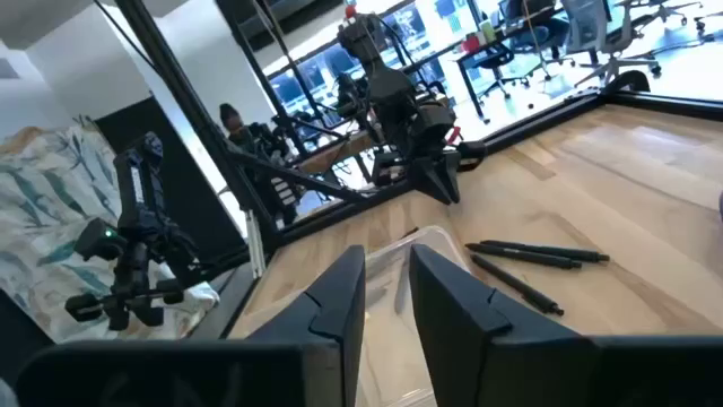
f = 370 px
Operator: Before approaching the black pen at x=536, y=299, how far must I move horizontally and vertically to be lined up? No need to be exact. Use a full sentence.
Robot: You point straight at the black pen at x=536, y=299 after moving 147 millimetres right and 141 millimetres down.
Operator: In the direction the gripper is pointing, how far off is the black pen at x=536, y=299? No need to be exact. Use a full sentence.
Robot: Projected onto the approach axis, the distance from the fingertips to the black pen at x=536, y=299 comes to 183 millimetres.
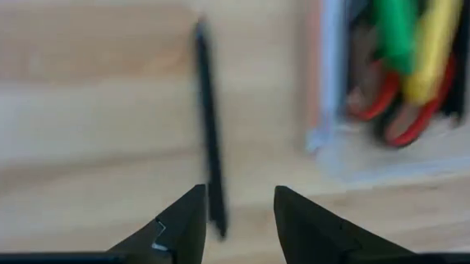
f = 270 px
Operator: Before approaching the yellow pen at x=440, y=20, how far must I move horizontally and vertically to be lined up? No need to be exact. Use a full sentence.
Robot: You point straight at the yellow pen at x=440, y=20 after moving 126 millimetres right and 75 millimetres up.
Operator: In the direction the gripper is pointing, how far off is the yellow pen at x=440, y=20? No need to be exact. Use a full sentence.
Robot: Projected onto the approach axis, the distance from the fingertips to the yellow pen at x=440, y=20 comes to 83 millimetres.
